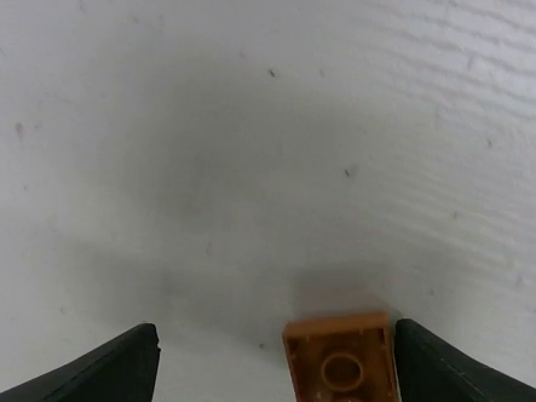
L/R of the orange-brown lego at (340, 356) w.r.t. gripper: right
